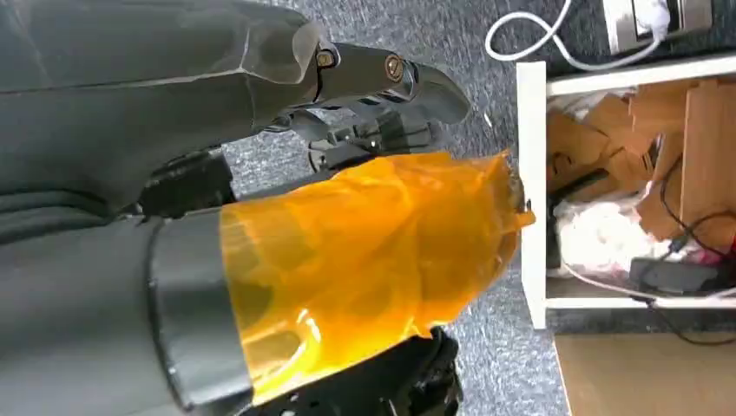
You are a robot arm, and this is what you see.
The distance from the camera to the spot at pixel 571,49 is 49.4cm.
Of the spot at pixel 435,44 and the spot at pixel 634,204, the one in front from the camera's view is the spot at pixel 634,204.
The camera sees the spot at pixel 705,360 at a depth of 53.7cm.
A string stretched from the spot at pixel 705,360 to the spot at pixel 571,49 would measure 48.2cm.
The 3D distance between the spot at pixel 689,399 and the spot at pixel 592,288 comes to 18.1cm.
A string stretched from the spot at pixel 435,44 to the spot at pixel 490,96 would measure 11.0cm.
